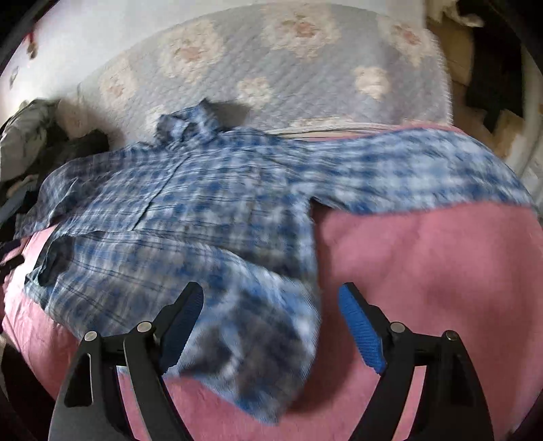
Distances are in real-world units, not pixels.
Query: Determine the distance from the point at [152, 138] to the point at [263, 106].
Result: 340 mm
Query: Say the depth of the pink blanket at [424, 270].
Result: 168 mm
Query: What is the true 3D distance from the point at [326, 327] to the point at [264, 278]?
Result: 73 mm
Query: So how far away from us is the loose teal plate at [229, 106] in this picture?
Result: Loose teal plate not visible
